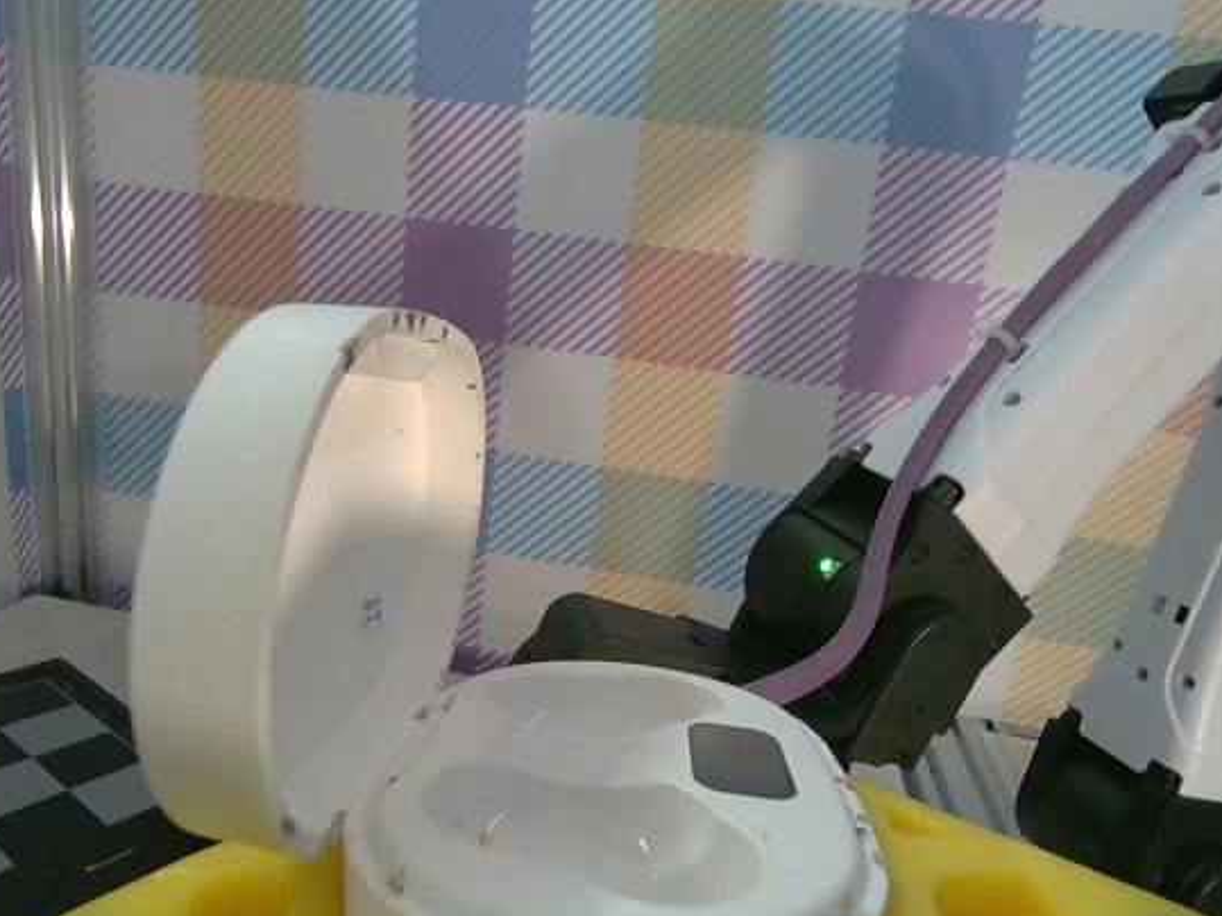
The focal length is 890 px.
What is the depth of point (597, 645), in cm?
26.0
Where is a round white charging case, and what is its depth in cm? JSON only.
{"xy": [604, 853], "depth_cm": 6.2}
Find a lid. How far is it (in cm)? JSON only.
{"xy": [250, 692], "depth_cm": 5.4}
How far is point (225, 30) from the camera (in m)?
0.68
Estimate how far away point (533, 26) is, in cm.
65.1
